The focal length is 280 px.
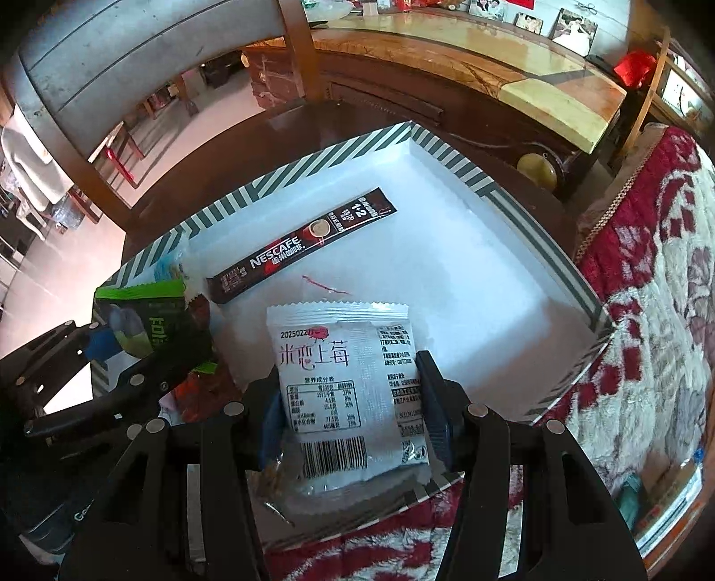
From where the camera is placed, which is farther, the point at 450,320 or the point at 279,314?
the point at 450,320

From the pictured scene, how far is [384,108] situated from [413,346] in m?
0.643

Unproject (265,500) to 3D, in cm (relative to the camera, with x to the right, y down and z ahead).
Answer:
(-4.8, 11.2, 11.1)

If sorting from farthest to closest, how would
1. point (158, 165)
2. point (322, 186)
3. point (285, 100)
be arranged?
point (158, 165), point (285, 100), point (322, 186)

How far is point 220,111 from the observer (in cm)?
126.6

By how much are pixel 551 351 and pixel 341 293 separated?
140 millimetres

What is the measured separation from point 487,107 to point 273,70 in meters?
0.922

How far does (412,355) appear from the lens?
4.18 inches

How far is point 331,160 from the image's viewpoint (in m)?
0.202

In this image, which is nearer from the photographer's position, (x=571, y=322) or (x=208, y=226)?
(x=571, y=322)

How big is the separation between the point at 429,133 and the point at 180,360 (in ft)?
0.743

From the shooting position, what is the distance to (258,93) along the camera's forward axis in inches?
41.29

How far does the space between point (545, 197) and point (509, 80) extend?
0.281 m

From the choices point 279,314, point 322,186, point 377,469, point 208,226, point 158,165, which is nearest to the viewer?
point 377,469

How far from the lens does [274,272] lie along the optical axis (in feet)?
0.597

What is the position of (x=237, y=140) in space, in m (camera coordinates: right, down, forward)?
(-0.151, -0.196, 0.292)

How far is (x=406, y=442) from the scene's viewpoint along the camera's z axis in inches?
3.32

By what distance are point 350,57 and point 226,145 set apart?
430mm

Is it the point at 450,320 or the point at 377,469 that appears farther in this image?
the point at 450,320

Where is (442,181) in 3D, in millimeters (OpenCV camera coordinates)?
(71, -89, 200)

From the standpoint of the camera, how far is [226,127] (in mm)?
1138

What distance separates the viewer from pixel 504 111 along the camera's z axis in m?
0.322

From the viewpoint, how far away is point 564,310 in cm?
13.8
